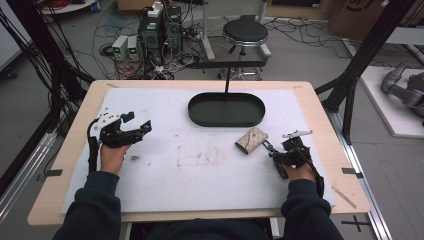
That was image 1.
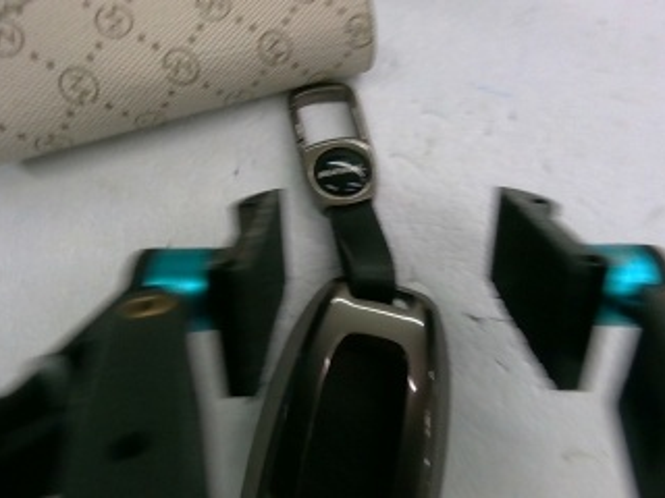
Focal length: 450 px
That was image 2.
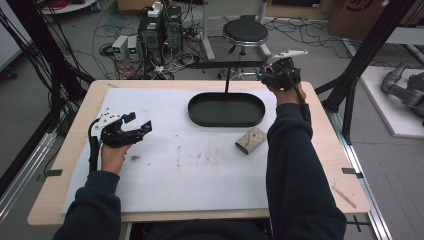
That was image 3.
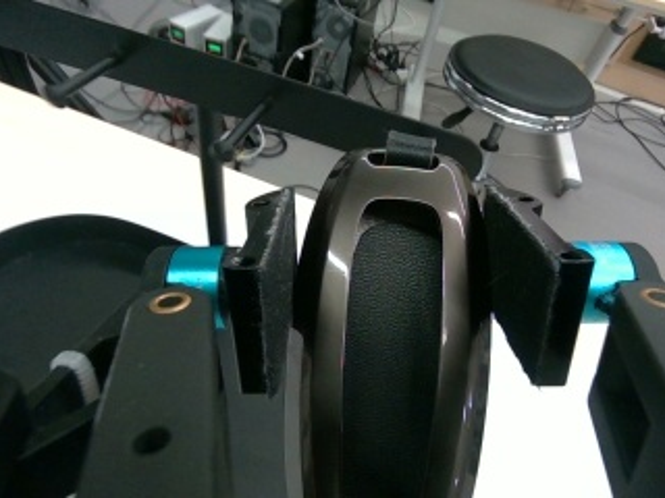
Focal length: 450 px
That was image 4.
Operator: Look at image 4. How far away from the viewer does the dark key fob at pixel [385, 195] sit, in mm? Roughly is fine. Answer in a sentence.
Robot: The distance between the lens and the dark key fob at pixel [385, 195] is 97mm.
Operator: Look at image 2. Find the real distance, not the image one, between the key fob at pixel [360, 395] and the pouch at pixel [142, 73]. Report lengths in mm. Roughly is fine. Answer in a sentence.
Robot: The key fob at pixel [360, 395] and the pouch at pixel [142, 73] are 93mm apart.
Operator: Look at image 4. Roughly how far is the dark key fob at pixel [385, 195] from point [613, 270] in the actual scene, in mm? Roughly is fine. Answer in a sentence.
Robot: The vector from the dark key fob at pixel [385, 195] to point [613, 270] has a length of 46mm.
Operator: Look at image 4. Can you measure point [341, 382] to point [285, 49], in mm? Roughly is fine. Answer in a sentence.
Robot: Point [285, 49] lies at a distance from point [341, 382] of about 1557mm.
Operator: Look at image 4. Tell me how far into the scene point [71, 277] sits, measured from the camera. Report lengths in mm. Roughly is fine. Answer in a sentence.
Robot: Judging by eye, point [71, 277] is 327mm from the camera.
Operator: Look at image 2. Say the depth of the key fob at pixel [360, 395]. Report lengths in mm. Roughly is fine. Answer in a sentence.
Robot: The key fob at pixel [360, 395] lies at roughly 95mm from the camera.
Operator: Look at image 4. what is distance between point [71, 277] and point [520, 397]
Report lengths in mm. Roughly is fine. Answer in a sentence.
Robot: Point [520, 397] lies at a distance from point [71, 277] of about 331mm.
